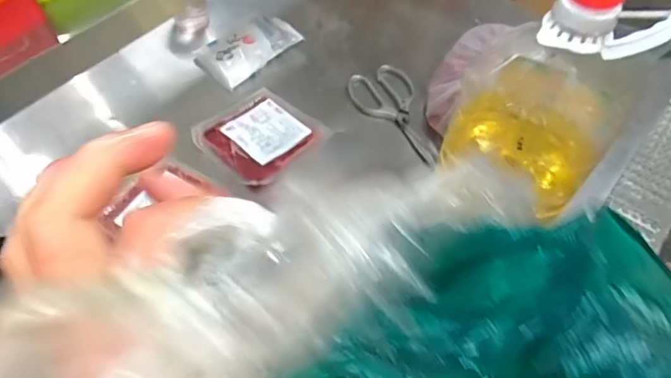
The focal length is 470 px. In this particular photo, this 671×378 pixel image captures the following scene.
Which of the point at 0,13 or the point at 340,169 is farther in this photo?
the point at 340,169

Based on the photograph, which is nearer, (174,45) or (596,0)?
(596,0)

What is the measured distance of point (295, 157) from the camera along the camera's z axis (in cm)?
69.4

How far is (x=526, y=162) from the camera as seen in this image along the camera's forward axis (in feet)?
1.907

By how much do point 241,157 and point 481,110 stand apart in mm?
337

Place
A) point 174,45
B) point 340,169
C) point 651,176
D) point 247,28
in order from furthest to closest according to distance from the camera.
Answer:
1. point 651,176
2. point 174,45
3. point 247,28
4. point 340,169

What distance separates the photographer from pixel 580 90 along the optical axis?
0.532 meters

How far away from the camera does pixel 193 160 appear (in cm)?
71.2

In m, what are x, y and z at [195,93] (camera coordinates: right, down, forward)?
(-0.244, -0.166, 0.825)

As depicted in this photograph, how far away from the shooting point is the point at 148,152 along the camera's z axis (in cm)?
15.6

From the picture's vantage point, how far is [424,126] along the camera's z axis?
733mm

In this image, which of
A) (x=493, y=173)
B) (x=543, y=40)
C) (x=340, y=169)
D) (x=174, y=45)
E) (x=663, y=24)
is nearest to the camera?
(x=663, y=24)

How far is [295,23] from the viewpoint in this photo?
0.916 metres

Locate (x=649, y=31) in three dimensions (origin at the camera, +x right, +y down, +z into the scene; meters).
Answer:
(0.235, -0.118, 0.355)

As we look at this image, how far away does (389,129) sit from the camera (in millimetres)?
737

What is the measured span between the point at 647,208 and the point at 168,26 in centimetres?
174.7

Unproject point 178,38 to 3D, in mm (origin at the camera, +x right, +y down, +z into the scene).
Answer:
(-298, -285, 899)

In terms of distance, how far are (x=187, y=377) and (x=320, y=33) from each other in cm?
83.4

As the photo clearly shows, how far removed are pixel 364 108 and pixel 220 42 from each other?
275 mm

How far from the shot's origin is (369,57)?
822mm

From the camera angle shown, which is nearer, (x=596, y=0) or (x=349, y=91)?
(x=596, y=0)

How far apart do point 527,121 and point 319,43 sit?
43.9 cm

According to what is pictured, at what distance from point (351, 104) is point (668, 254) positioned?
5.112 ft
